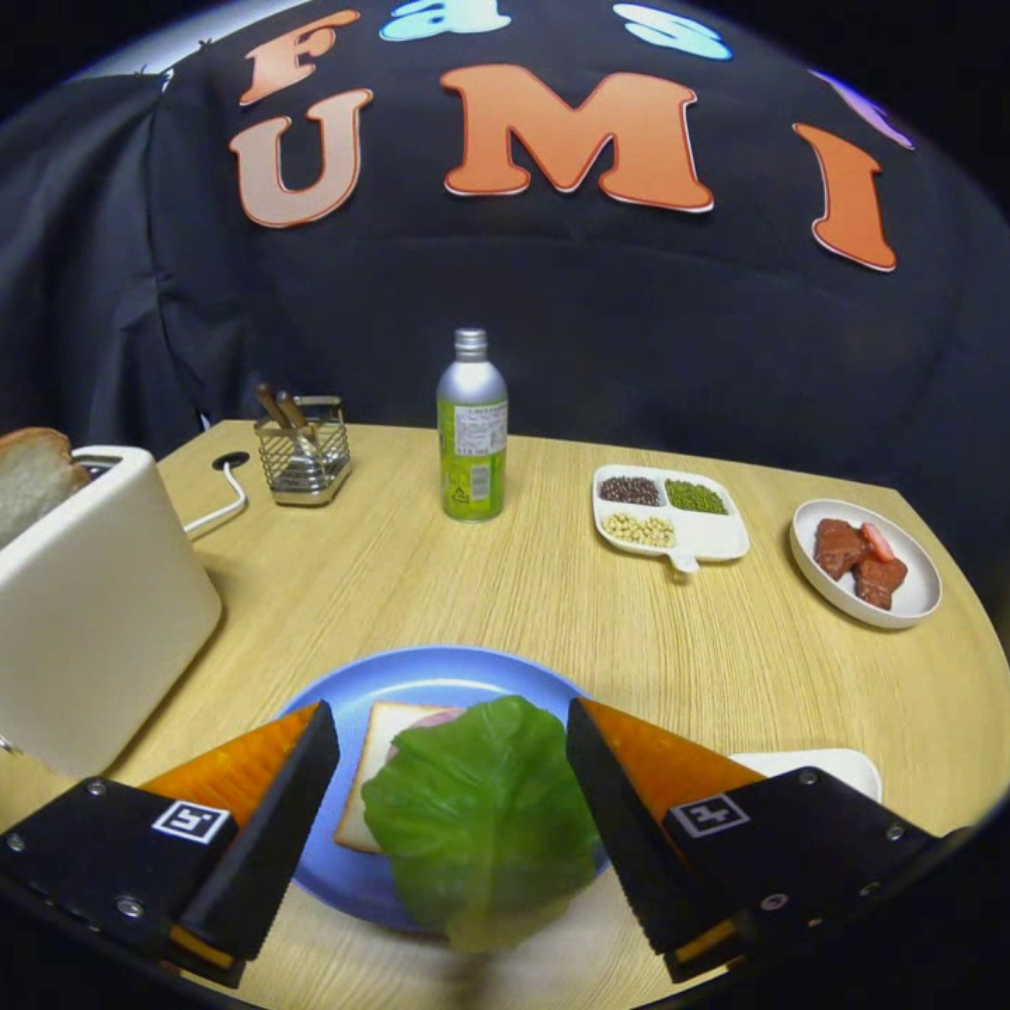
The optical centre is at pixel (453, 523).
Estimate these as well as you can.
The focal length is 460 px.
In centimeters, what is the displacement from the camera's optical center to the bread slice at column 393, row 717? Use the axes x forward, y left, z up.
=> (23.5, 3.3, -12.4)
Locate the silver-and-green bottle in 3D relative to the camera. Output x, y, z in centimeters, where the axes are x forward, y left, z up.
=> (37.5, -2.0, 12.5)
